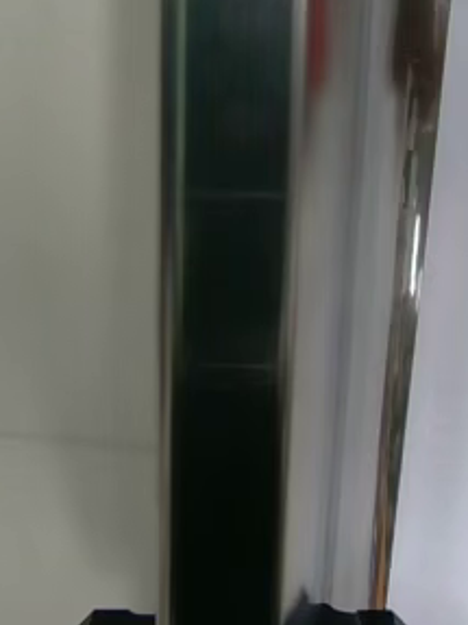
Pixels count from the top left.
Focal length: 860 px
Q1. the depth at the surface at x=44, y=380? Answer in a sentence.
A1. From the viewpoint of this photo, the surface at x=44, y=380 is 111 mm away.

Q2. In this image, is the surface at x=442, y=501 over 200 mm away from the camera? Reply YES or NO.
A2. NO.

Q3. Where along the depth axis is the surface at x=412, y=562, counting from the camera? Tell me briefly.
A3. The surface at x=412, y=562 is at a depth of 111 mm.

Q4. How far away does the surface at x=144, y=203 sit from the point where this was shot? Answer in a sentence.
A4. The image puts the surface at x=144, y=203 at a depth of 101 mm.

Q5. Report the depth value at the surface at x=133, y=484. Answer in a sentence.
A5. The distance from the camera to the surface at x=133, y=484 is 115 mm.

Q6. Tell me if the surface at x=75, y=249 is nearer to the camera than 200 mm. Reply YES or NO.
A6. YES.

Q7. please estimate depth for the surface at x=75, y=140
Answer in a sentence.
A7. From the lens, the surface at x=75, y=140 is about 100 mm away.

